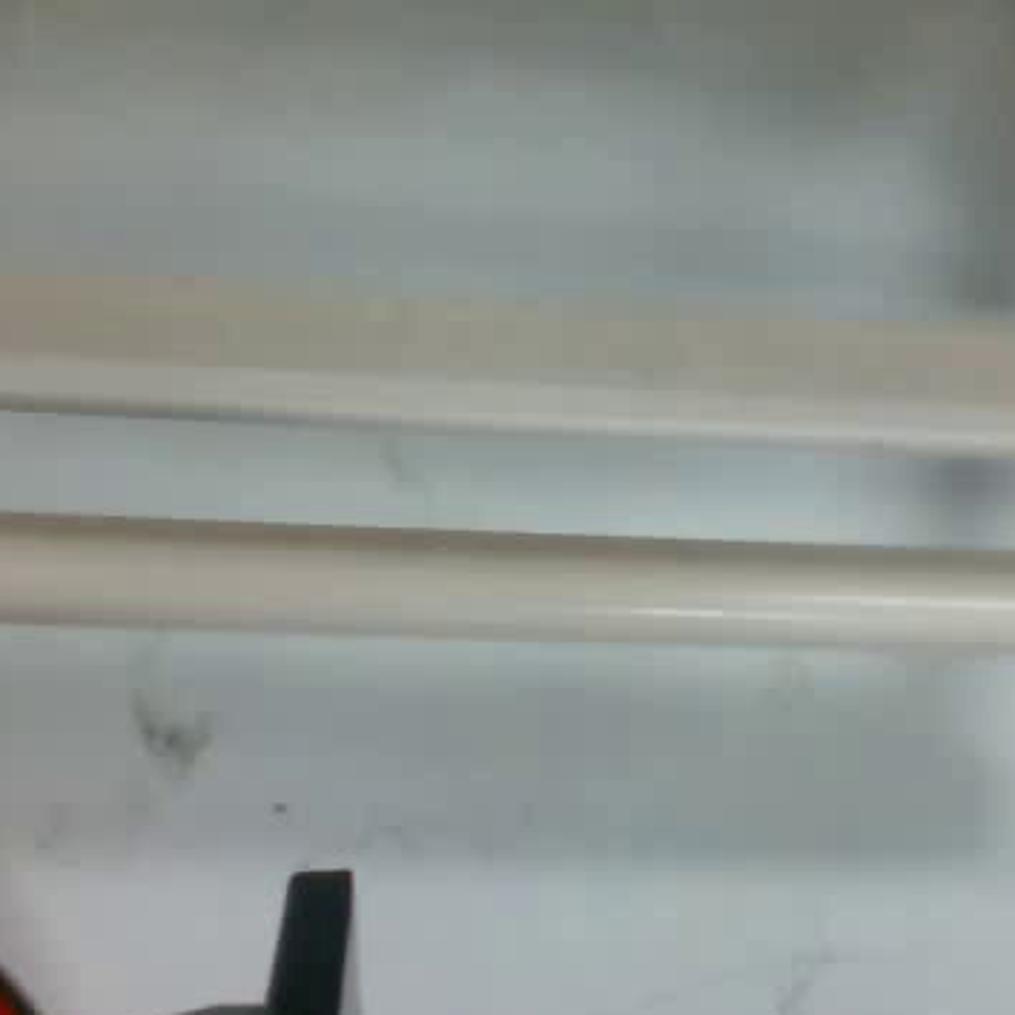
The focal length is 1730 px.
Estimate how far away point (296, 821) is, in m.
0.456
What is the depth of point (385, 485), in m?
0.481
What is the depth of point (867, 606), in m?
0.355
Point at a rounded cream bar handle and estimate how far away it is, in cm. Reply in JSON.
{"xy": [953, 603], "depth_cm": 35.5}
